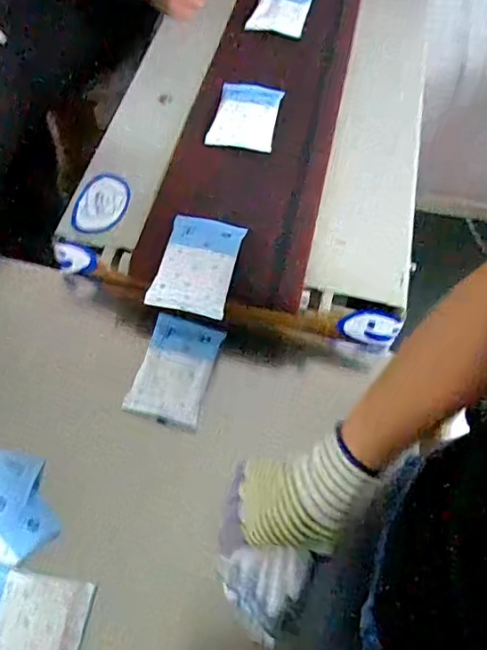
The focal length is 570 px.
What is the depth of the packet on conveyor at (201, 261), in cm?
63.5
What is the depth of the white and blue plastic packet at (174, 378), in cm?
65.8
